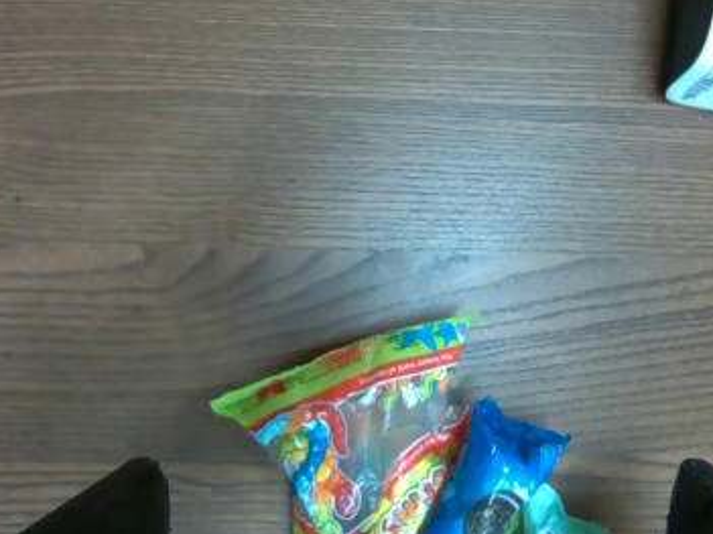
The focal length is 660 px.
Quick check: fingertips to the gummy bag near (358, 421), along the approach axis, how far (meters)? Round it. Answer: 0.19
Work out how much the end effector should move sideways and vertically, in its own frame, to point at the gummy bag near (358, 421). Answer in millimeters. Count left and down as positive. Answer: [+25, +144]
